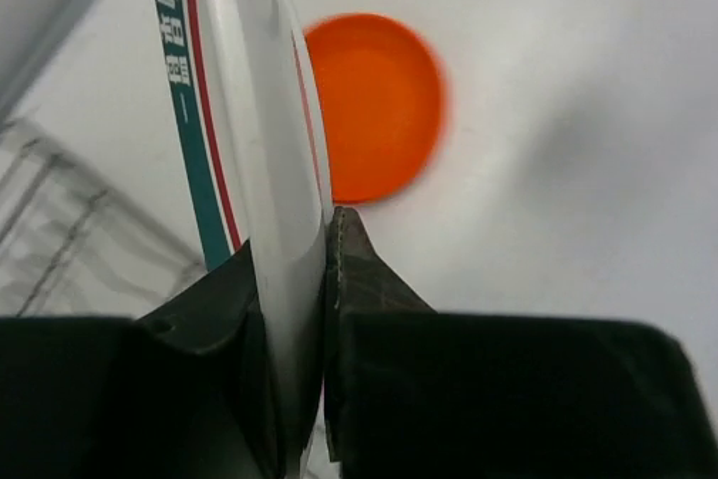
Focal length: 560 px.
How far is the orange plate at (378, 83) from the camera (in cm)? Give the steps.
True size ≈ 14.3 cm
Edge pixels: (366, 14), (396, 189)
Size in the image = √((396 - 366)² + (189 - 14)²) = 178 px
Distance = focal length × true size / size in the image = 560 × 14.3 / 178 = 45.0 cm
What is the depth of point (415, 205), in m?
0.436
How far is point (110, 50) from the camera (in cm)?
52.3
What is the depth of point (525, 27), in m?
0.441
